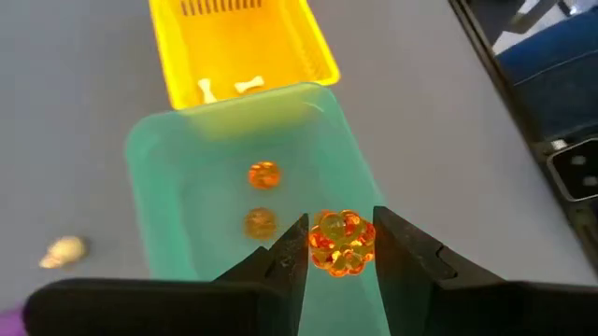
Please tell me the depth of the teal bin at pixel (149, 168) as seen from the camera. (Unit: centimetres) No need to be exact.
18cm.

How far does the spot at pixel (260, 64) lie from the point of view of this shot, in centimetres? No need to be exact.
That's 28cm.

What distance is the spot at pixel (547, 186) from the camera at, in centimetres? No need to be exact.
The camera is 27cm from the spot at pixel (547, 186).

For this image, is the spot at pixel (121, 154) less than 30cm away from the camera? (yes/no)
Yes.

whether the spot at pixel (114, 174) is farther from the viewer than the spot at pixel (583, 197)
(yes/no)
No.

